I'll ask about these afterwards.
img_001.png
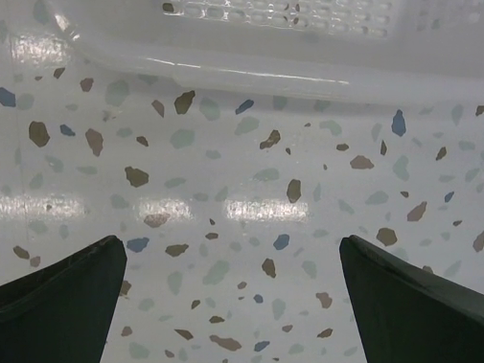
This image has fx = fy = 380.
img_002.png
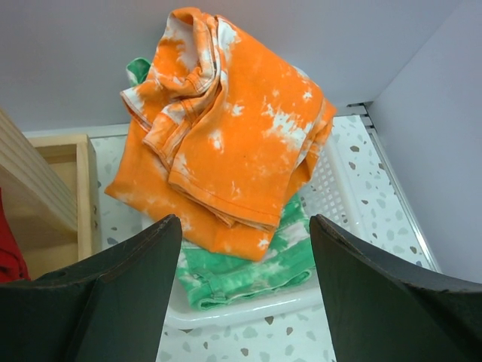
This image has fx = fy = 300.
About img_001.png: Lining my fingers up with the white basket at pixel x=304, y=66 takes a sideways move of 1.4 inches right.
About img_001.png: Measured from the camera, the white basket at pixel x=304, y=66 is 7.6 inches away.
